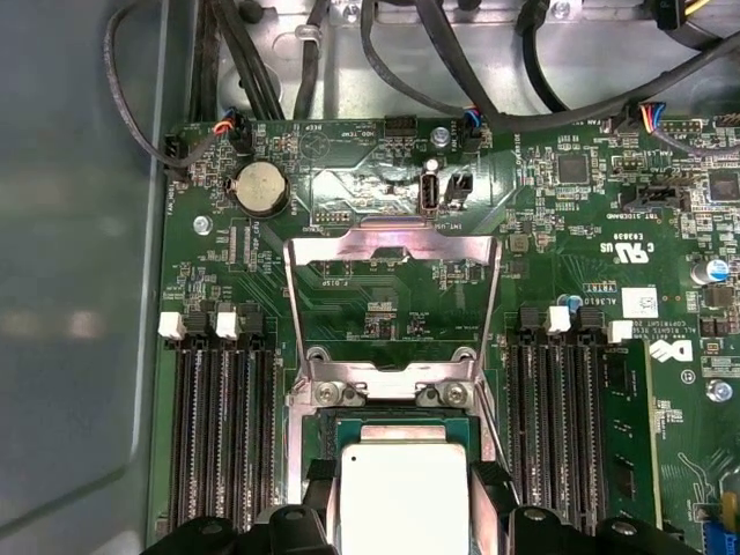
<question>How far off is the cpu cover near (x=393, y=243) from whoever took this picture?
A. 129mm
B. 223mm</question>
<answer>A. 129mm</answer>
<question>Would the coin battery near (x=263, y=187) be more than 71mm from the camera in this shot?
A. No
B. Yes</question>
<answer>B. Yes</answer>
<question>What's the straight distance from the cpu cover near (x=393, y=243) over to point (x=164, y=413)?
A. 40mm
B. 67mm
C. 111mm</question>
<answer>C. 111mm</answer>
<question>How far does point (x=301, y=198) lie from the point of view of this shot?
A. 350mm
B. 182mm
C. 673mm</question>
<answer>B. 182mm</answer>
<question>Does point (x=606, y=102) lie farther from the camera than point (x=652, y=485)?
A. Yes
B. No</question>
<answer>A. Yes</answer>
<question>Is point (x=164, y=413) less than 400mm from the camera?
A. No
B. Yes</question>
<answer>B. Yes</answer>
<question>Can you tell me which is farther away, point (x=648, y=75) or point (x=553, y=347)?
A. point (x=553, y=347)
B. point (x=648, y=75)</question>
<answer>B. point (x=648, y=75)</answer>
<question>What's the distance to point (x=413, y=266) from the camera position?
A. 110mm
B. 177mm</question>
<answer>B. 177mm</answer>
